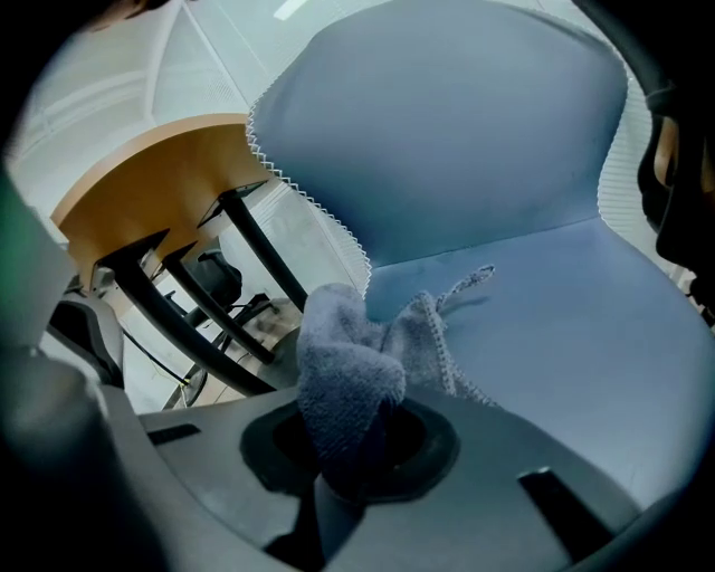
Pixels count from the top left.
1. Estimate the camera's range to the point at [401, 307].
16.3 cm
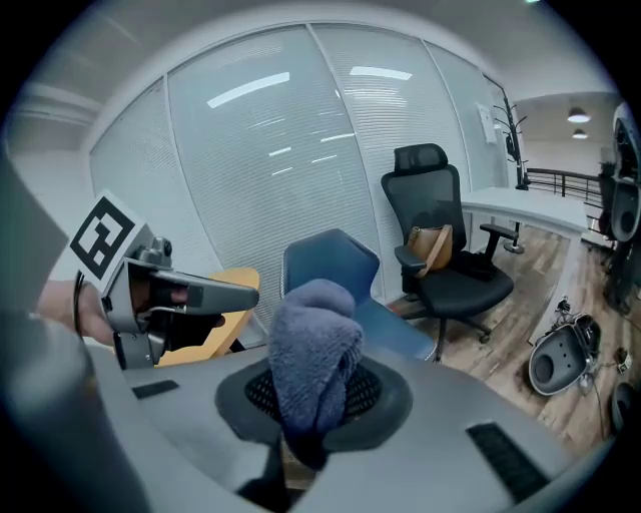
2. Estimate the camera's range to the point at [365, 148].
76.4 cm
